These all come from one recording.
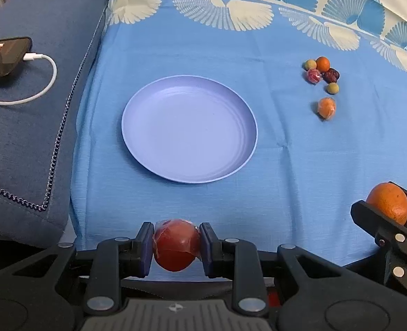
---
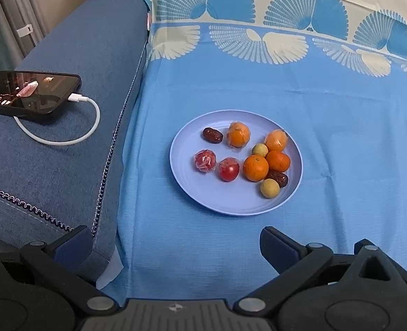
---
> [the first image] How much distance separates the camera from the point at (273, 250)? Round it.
~32 cm
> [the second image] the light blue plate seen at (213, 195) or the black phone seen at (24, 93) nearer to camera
the black phone
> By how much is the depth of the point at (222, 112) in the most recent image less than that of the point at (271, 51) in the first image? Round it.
9 cm
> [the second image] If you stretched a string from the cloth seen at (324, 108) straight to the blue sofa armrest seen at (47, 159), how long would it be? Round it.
~50 cm
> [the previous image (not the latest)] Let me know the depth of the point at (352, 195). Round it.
~37 cm
